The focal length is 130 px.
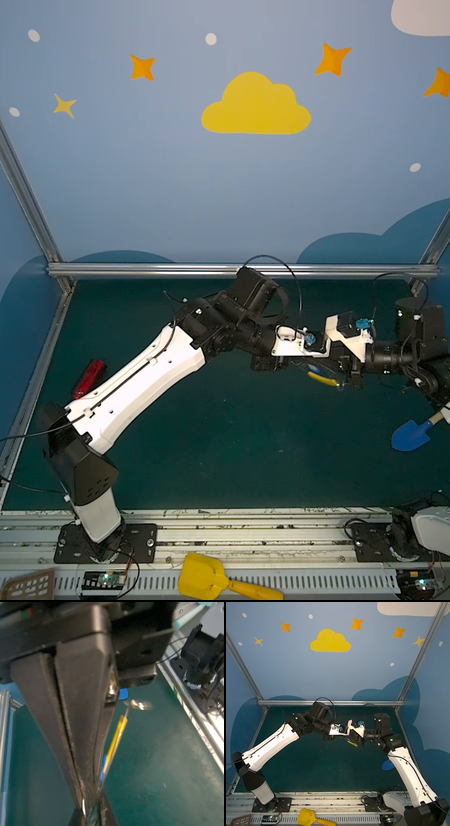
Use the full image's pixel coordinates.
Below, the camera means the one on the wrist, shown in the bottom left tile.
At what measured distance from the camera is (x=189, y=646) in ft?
1.09

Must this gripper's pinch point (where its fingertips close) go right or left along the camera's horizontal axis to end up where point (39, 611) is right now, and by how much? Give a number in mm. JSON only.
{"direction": "left", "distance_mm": 16}

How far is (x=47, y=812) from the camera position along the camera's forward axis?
0.37 metres

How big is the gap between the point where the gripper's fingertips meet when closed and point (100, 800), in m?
0.02

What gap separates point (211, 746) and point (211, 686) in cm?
15.7

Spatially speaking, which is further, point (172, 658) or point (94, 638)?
point (172, 658)

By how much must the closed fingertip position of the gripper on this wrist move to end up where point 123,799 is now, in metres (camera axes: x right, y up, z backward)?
(0.047, -0.165, -0.254)

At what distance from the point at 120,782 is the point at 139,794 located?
54 mm

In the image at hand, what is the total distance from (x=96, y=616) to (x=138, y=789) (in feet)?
1.25

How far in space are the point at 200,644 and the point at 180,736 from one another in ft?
0.67

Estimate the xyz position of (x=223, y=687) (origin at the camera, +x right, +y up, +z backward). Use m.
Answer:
(0.294, 0.064, -0.401)

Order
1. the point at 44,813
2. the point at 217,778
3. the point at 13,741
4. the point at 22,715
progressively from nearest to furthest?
1. the point at 217,778
2. the point at 44,813
3. the point at 13,741
4. the point at 22,715

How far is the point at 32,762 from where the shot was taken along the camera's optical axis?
0.46 metres

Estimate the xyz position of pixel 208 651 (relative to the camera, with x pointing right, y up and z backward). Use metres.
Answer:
(0.196, 0.119, -0.311)

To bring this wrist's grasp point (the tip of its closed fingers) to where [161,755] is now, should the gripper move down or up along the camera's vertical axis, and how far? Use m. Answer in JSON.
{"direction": "down", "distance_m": 0.050}

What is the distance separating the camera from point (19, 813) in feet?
1.27

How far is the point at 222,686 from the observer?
1.326 feet

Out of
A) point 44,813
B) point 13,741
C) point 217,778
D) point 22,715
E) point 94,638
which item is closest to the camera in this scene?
point 94,638

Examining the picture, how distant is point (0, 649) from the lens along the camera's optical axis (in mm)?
56

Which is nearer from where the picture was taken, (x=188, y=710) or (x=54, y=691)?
(x=54, y=691)

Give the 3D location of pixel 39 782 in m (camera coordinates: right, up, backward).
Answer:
(-0.276, -0.244, -0.419)

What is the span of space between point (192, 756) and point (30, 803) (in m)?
0.54

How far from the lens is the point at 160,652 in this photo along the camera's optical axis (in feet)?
0.26

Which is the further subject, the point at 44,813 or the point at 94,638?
the point at 44,813

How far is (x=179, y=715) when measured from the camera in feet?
1.32

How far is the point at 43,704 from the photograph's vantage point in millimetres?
59

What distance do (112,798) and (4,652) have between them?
0.39 meters
